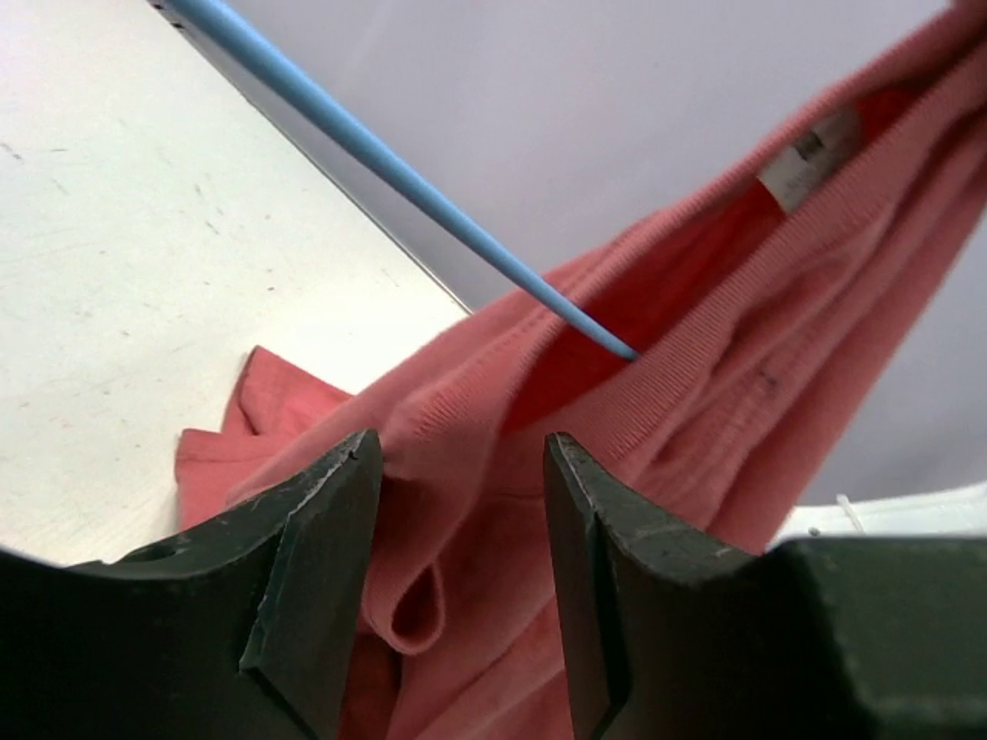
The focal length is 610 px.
<question>Ignoring left-right and up-down, how far ahead of the fingers along the approach axis is the label at pixel (802, 162) in m? Just the number.</question>
<answer>0.042</answer>
<question>To center the gripper on the label at pixel (802, 162), go left or right?</question>
<answer>right</answer>
<question>How much further along its pointing direction must the tool tip go to reach the level of the collar at pixel (679, 292) in m? Just the number.</question>
<answer>0.034</answer>
<question>Which way should I jog the tool to line it up with the collar at pixel (679, 292), left or right?</question>
<answer>right</answer>
